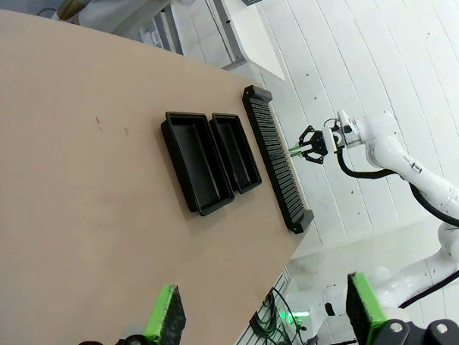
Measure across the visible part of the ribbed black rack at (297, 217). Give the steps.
Physical size ≈ 47.1 cm
Opposite edges: (252, 86), (303, 230)
Apparent size = √((303 - 252)² + (230 - 86)²) = 153 px
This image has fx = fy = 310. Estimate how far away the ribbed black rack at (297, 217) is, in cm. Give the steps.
Depth = focal length × physical size / apparent size = 310 × 47.1 / 153 = 95.4 cm
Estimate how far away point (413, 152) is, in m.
1.879
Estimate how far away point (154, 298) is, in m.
0.385
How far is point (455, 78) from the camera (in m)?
1.712
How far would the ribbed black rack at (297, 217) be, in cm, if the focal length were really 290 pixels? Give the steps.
Depth = focal length × physical size / apparent size = 290 × 47.1 / 153 = 89.3 cm
